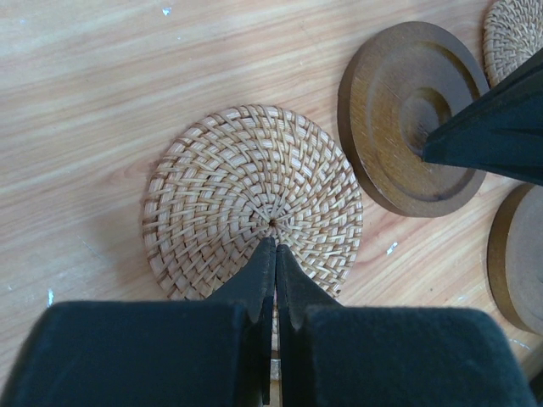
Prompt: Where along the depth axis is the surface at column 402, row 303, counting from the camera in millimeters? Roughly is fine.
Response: Depth: 192 mm.

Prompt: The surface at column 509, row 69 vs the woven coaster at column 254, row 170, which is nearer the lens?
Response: The closer one is the woven coaster at column 254, row 170.

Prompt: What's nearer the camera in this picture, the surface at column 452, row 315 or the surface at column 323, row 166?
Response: That would be the surface at column 452, row 315.

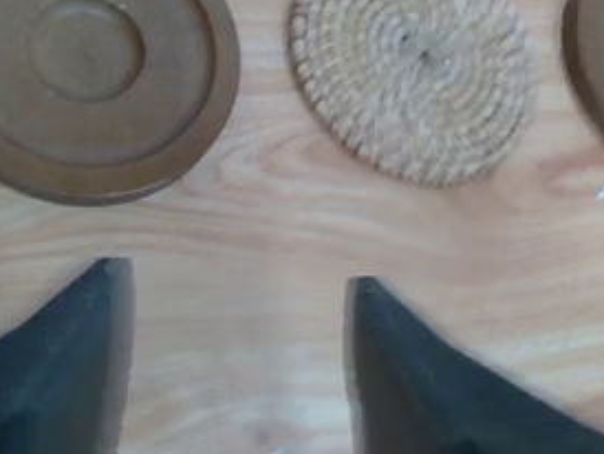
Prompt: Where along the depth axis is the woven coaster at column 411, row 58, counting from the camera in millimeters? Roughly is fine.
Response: Depth: 339 mm.

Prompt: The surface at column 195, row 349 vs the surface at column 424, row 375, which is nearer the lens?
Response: The closer one is the surface at column 424, row 375.

